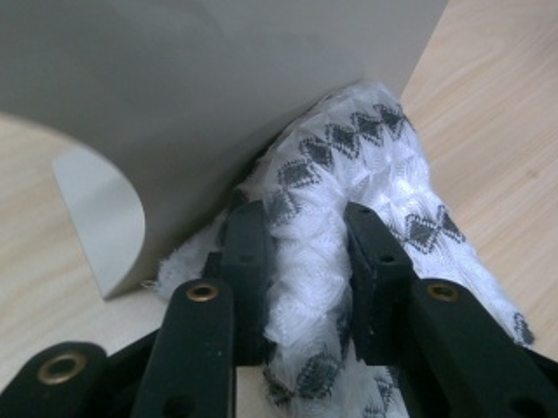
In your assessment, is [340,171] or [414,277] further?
[340,171]

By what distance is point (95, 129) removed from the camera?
8.5 centimetres

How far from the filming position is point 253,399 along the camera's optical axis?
0.445ft

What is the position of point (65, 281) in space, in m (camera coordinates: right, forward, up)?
(-0.092, 0.159, -0.031)

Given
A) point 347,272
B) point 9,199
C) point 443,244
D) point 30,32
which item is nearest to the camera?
point 30,32

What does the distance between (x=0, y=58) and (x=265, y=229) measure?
0.062 m

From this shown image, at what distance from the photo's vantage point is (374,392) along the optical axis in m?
0.091

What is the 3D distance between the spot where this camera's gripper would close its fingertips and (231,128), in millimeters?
39

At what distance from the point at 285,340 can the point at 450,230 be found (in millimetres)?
68

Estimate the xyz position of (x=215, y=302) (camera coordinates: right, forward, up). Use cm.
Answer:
(-1.1, 6.8, -1.7)

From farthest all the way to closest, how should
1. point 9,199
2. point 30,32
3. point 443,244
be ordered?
1. point 9,199
2. point 443,244
3. point 30,32

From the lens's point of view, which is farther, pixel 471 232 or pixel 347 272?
pixel 471 232

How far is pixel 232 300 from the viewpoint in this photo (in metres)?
0.069

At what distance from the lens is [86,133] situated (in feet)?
0.278

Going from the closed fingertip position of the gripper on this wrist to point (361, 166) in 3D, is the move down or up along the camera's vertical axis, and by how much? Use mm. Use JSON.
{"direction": "up", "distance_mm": 21}

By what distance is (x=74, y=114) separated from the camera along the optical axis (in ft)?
0.260

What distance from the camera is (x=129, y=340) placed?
0.491ft

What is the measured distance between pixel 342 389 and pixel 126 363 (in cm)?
5.1

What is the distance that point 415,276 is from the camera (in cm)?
7.7

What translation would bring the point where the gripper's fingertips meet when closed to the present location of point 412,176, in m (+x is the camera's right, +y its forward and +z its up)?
(0.040, 0.016, 0.018)

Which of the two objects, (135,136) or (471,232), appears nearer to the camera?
(135,136)

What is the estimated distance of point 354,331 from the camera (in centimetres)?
8.6

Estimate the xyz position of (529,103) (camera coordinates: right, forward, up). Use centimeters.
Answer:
(16.2, 24.9, 6.8)

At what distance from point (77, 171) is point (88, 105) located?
12.3 cm

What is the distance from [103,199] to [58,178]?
0.027 metres

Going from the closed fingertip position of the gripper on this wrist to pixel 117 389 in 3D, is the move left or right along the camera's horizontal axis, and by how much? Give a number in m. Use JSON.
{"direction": "left", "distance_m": 0.032}
